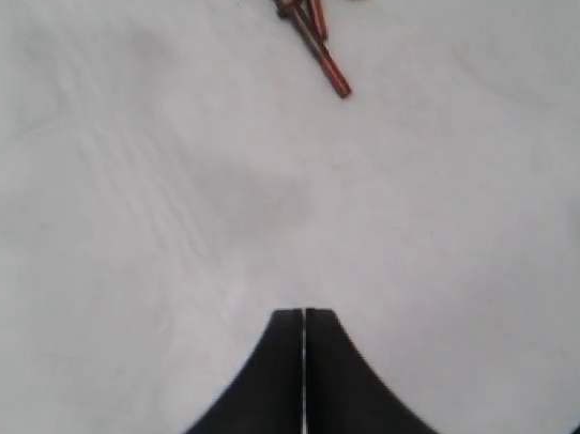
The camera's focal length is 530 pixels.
depth to the spot at (246, 277) = 12.6 inches
d(the spot at (107, 168), the spot at (182, 358)) = 4.7 inches
the spot at (107, 168) camera range = 12.5 inches
measured depth of the spot at (103, 360) = 11.8 inches
